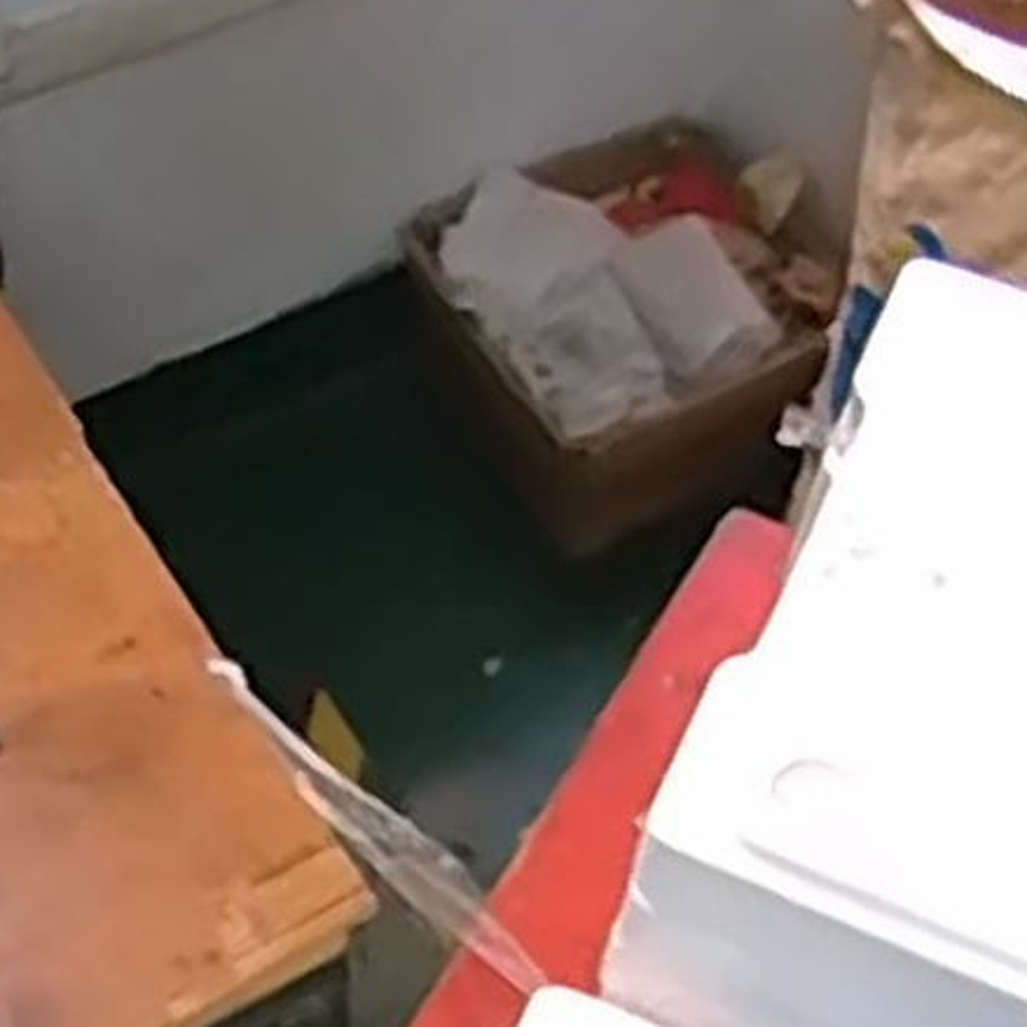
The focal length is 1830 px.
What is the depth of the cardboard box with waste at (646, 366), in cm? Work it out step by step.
Endpoints: (554, 153), (733, 499)
Physical span ≈ 35.6 cm
Span in the image = √((733 − 554)² + (499 − 153)²) = 390 px
Depth = focal length × physical span / span in the image = 1830 × 35.6 / 390 = 167.0 cm
